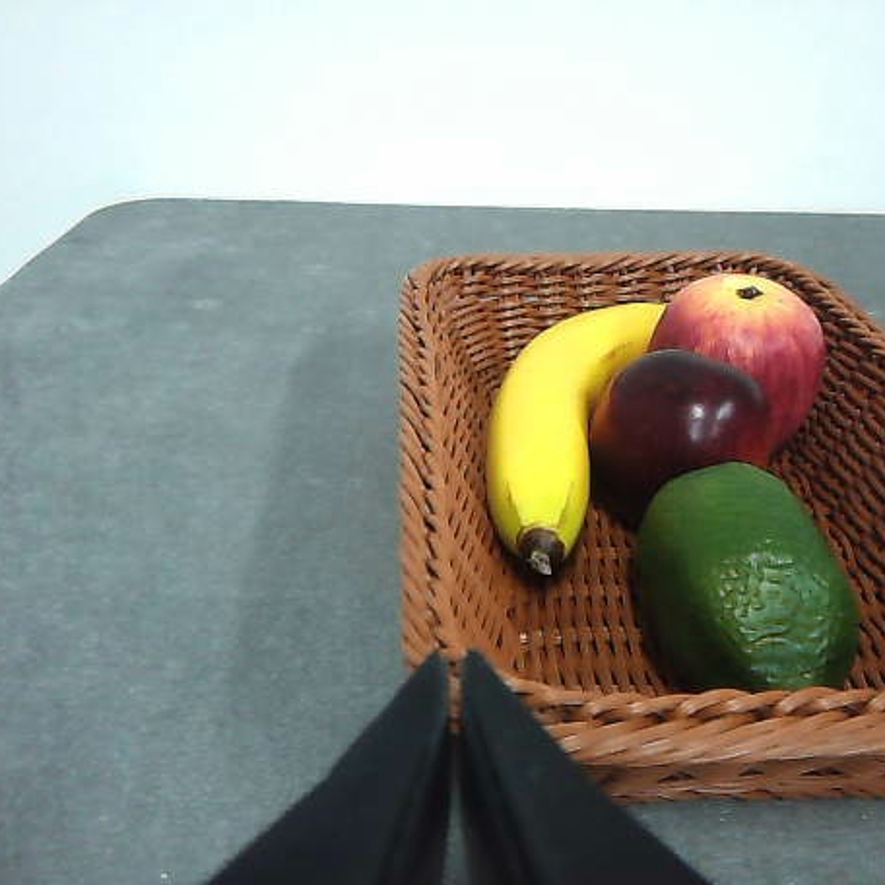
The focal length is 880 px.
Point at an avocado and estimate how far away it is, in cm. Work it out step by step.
Pixel: (748, 606)
Endpoints: (638, 581), (843, 571)
Apparent size = √((843 − 638)² + (581 − 571)²) = 205 px
Actual size ≈ 5.9 cm
Distance from the camera = focal length × actual size ÷ apparent size = 880 × 5.9 ÷ 205 = 25.3 cm
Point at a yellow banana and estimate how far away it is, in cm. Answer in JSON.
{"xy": [538, 464], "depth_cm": 29.8}
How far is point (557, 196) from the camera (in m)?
0.72
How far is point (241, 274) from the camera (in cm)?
58.1
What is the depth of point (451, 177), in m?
0.71
